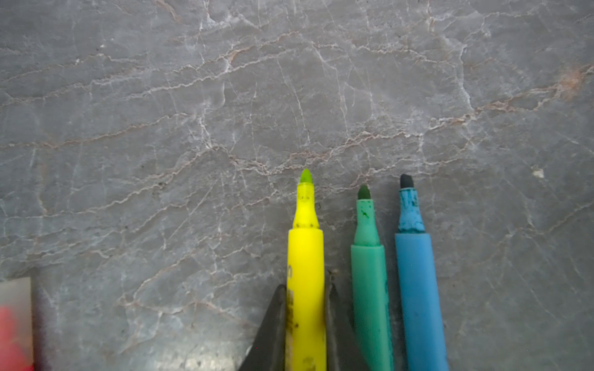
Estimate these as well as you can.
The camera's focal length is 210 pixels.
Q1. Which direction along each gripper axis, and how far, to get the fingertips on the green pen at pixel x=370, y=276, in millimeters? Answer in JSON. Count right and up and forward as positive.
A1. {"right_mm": 28, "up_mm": 13, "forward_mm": 0}

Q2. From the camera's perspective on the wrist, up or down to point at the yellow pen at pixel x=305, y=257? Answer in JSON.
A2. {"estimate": "up"}

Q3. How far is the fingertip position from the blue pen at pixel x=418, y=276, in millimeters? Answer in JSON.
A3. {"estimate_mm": 50}

